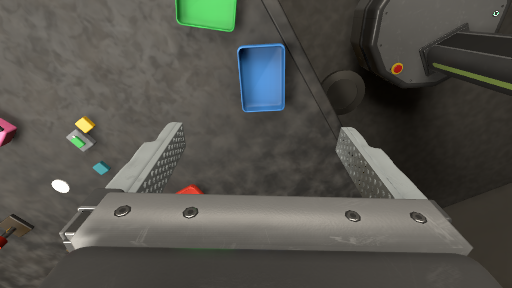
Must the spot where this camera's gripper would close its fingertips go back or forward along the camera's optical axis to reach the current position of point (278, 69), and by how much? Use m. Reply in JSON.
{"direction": "forward", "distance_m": 0.299}

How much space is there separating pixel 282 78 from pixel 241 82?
0.280 ft

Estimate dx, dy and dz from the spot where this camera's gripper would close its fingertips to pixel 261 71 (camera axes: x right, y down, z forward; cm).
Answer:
(0.7, -14.4, 30.1)

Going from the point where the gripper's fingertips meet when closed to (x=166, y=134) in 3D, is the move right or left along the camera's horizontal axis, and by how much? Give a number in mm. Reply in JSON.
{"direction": "left", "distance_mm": 60}

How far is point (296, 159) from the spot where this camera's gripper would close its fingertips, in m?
0.426

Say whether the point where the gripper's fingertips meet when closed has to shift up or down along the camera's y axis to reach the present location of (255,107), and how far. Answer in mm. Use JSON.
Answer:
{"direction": "up", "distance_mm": 75}

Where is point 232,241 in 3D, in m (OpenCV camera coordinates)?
(-0.006, 0.026, 0.061)

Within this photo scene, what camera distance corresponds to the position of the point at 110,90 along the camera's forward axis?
1.599 feet

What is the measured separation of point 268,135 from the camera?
0.542 m

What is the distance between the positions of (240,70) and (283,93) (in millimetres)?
98

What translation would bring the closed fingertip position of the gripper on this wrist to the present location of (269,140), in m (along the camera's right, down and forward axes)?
(0.029, -0.003, 0.385)

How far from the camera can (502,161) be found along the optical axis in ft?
4.983

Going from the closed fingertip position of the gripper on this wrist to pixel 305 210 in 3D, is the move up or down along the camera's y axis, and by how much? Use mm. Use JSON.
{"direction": "down", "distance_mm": 26}

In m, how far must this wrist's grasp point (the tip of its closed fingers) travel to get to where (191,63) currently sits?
0.362

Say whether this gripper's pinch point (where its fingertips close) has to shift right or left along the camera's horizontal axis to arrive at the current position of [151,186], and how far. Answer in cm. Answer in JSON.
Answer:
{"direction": "left", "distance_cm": 5.5}

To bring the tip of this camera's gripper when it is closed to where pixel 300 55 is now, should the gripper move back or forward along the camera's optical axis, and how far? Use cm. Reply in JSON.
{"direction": "forward", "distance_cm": 28.3}

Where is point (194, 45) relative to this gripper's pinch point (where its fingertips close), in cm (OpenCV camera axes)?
(-12.4, -18.7, 27.9)

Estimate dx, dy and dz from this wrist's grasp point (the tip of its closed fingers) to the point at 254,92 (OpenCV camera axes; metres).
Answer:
(-0.007, -0.105, 0.322)

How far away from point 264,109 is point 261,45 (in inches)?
5.00

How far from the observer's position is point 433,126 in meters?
1.390
